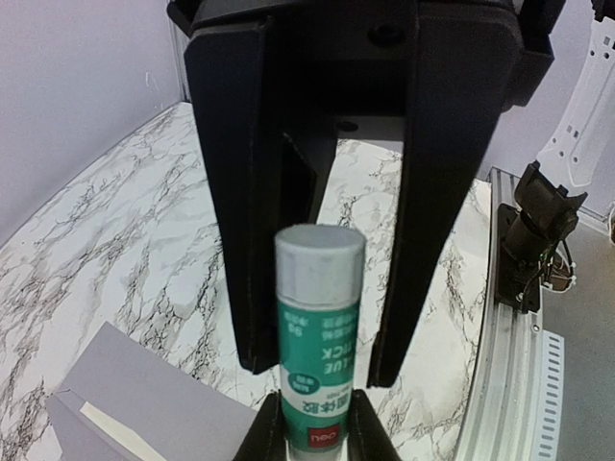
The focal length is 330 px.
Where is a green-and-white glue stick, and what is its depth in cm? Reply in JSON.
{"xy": [319, 258], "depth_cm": 5.8}
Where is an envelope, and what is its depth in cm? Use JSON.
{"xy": [125, 405], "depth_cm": 26.0}
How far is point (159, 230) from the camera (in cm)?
41.7
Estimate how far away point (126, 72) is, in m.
0.545
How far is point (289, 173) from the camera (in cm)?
9.8
